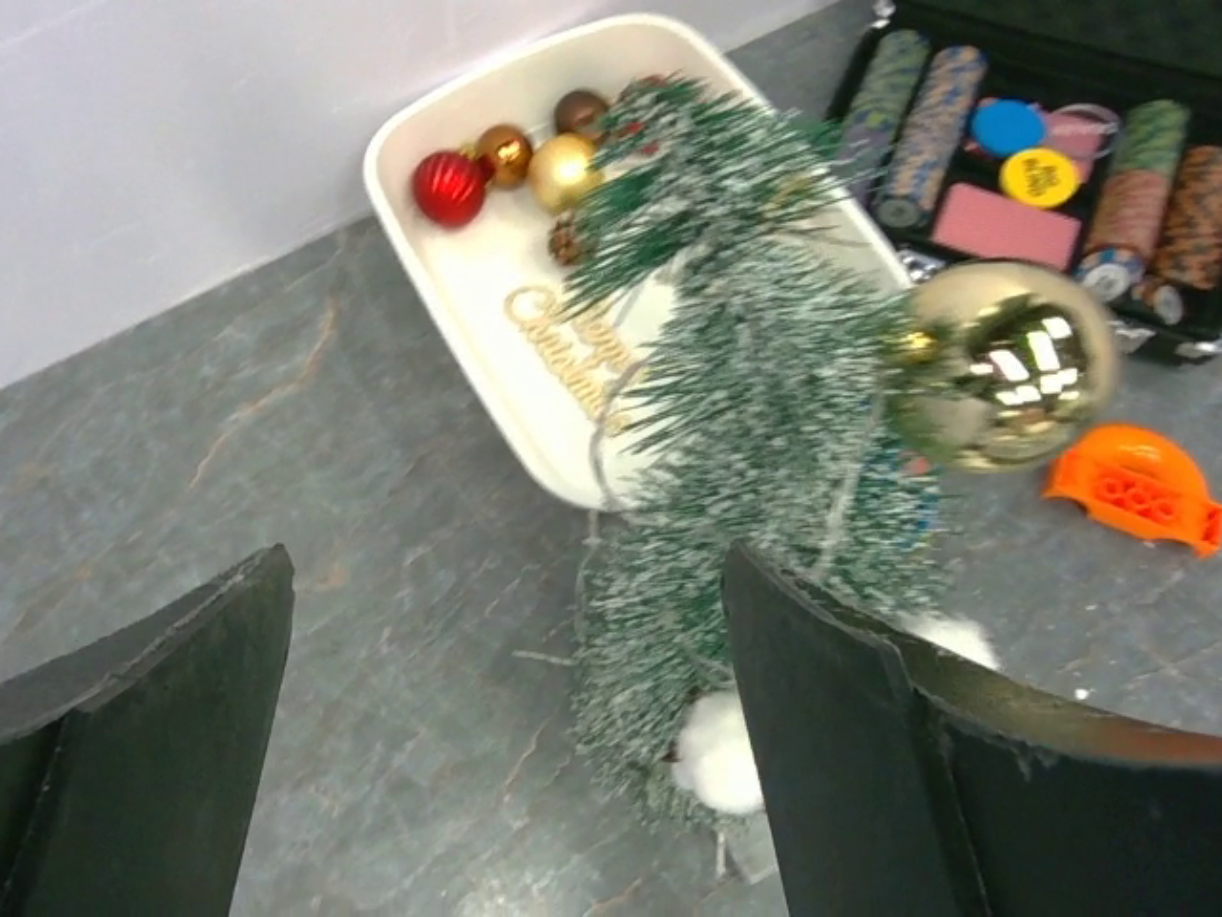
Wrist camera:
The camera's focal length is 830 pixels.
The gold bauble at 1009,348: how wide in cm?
Approximately 5.5 cm.
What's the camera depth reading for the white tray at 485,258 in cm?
Approximately 64.1 cm.
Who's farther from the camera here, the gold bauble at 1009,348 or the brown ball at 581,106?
The brown ball.
